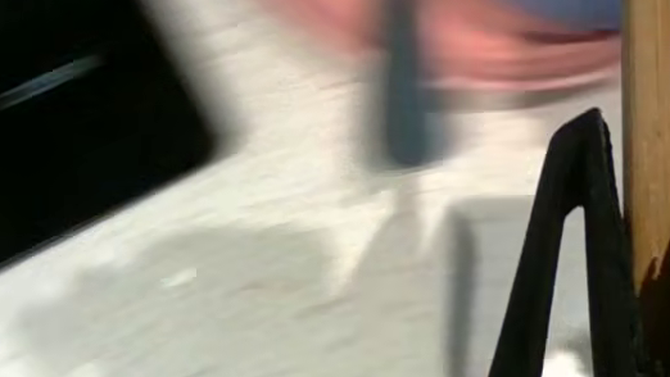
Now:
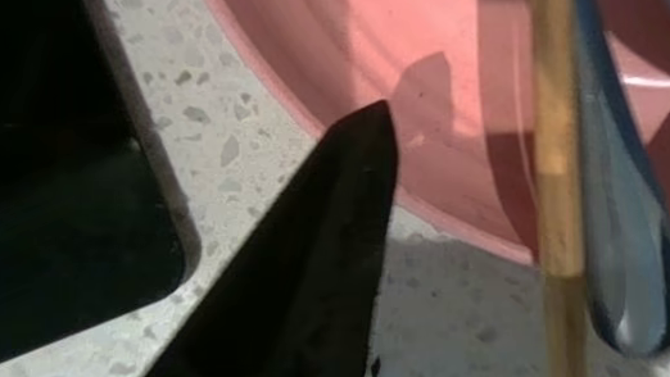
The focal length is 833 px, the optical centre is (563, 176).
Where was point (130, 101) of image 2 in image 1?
[173, 44]
